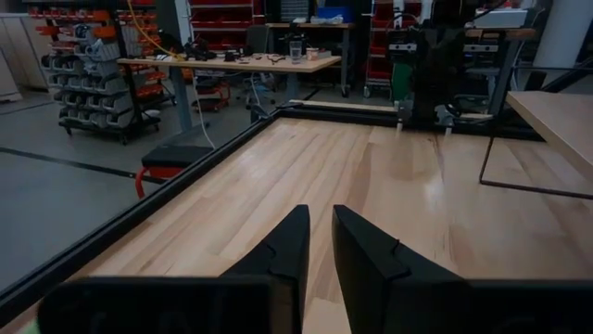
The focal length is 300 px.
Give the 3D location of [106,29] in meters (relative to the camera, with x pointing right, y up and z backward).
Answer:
(-1.543, 1.124, -2.379)

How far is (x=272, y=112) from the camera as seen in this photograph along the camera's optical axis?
78.4 centimetres

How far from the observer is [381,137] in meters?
0.661

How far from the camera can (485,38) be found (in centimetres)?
49.1

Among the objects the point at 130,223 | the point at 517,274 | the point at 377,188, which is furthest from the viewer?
the point at 377,188

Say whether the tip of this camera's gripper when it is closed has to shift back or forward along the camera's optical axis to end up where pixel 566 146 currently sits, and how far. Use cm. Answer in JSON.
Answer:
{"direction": "forward", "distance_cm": 13.6}

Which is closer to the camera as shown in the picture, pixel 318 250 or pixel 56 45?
pixel 318 250

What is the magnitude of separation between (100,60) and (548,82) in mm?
2861

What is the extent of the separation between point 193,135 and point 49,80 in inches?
53.85

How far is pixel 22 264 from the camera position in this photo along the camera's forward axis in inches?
54.05

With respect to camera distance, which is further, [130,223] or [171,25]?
[171,25]

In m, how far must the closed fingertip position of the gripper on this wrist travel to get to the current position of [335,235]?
0.011

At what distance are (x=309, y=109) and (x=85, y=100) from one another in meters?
2.716

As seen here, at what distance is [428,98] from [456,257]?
441 mm

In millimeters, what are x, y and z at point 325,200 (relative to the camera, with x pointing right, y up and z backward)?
(39, -45, -438)

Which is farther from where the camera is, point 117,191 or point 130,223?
point 117,191

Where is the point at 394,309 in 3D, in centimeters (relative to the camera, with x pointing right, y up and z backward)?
(1.9, -2.7, -5.8)

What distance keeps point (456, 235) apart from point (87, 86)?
3.055 metres

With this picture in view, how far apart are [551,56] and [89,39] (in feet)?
17.512

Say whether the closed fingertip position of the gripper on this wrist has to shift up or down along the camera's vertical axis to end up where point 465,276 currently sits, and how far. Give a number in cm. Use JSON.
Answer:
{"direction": "down", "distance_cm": 9.1}

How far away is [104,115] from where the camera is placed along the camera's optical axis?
8.584 feet

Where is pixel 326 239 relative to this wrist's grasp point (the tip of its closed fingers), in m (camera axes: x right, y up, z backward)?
(0.024, -0.065, -0.252)

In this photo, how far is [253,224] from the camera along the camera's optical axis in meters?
0.392

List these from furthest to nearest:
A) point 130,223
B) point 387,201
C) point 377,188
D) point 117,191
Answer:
point 117,191 > point 377,188 > point 387,201 > point 130,223

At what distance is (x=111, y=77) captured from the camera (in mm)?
2523

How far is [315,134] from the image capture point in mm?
685

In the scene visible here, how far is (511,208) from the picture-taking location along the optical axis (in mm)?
415
